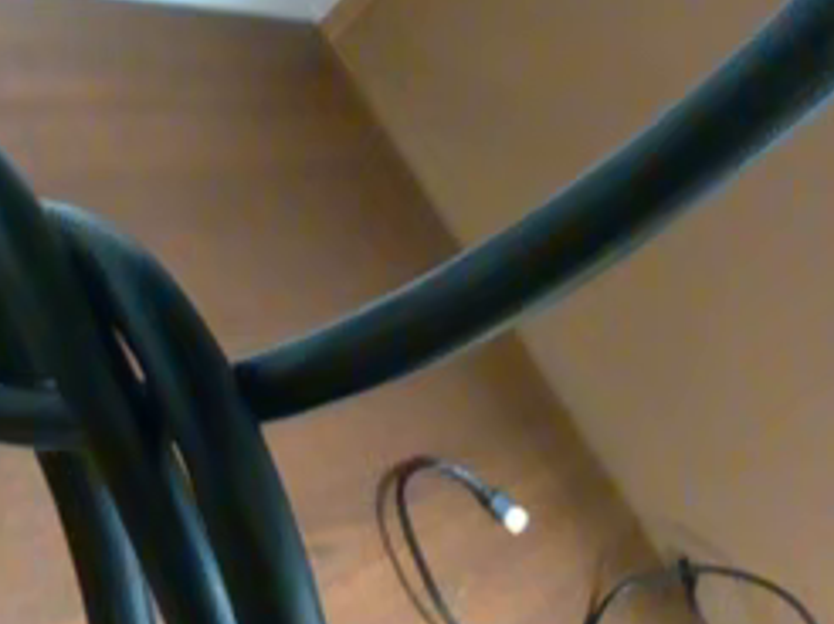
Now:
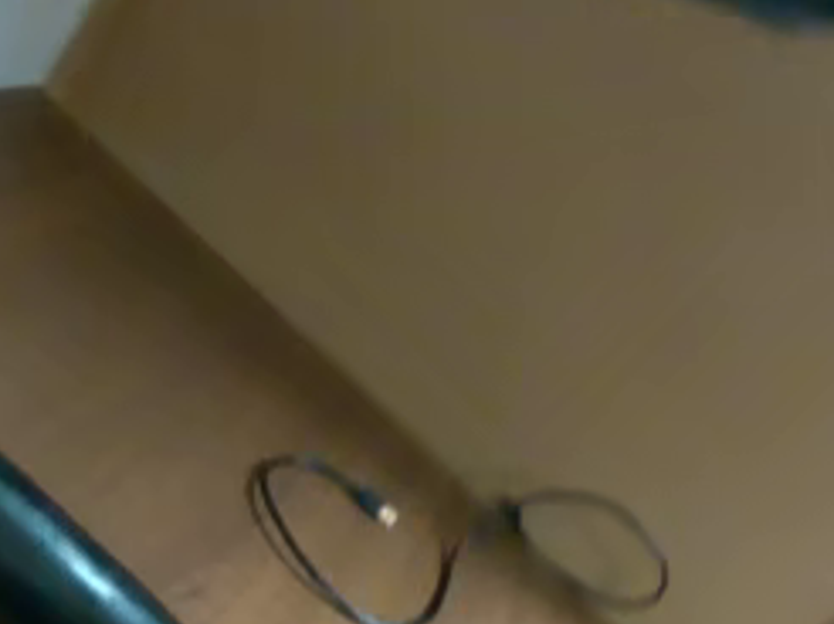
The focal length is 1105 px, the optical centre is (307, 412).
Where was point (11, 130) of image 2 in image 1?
[274, 58]
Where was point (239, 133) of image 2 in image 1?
[500, 111]
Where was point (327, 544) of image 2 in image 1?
[473, 545]
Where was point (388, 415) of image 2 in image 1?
[580, 437]
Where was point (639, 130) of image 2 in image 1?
out of view
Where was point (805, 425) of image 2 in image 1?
out of view
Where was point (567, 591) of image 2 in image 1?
out of view
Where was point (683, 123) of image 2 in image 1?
out of view
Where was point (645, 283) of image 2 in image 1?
out of view
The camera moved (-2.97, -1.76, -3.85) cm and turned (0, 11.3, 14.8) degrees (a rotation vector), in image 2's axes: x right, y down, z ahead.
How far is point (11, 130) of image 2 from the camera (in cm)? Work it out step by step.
Match in image 1: (274, 58)
Lens distortion: small
Corrected for the turn = (274, 58) rotated by (0, -11.3, -14.8) degrees = (-40, 95)
Shift in x = -40 - 11 = -51 px
Pixels from centre = -40 - 307 = -347 px
Depth = (focal length × move right - pixels from centre × move ahead) / shift = (1105 × (-2.97) - (-347) × (-3.85)) / (-51) = (-3281.85 - 1335.95) / (-51) = -4617.8 / (-51) = 90.5 cm
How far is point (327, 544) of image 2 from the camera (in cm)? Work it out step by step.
Match in image 1: (473, 545)
Lens distortion: small
Corrected for the turn = (473, 545) rotated by (0, -11.3, -14.8) degrees = (284, 525)
Shift in x = 284 - 327 = -43 px
Pixels from centre = 284 - 307 = -23 px
Depth = (focal length × move right - pixels from centre × move ahead) / shift = (1105 × (-2.97) - (-23) × (-3.85)) / (-43) = (-3281.85 - 88.55) / (-43) = -3370.4 / (-43) = 78.4 cm
